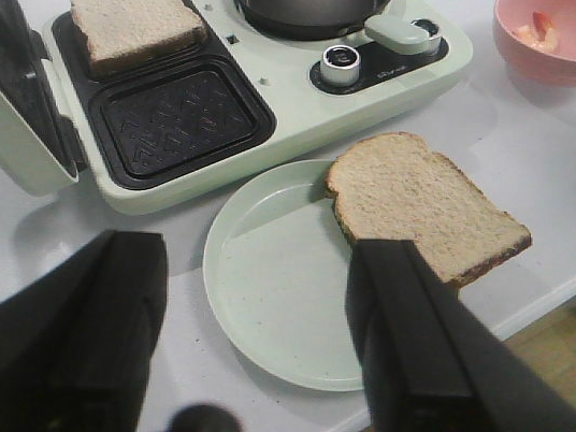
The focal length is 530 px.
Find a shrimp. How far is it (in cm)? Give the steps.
Pixel: (541, 34)
Endpoints: (530, 25), (555, 50)
Size in the image = √((555 - 530)² + (50 - 25)²) = 35 px
True size ≈ 3.7 cm
Depth = focal length · true size / size in the image = 530 · 3.7 / 35 = 56.0 cm
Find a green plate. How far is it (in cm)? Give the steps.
Pixel: (277, 252)
Endpoints: (268, 171), (287, 380)
Size in the image = √((287 - 268)² + (380 - 171)²) = 210 px
True size ≈ 16.0 cm
Depth = focal length · true size / size in the image = 530 · 16.0 / 210 = 40.4 cm
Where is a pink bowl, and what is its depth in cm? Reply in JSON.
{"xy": [574, 4], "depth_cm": 54.4}
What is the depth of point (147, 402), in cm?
34.7
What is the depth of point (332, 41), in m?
0.49
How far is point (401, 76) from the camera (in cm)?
45.7
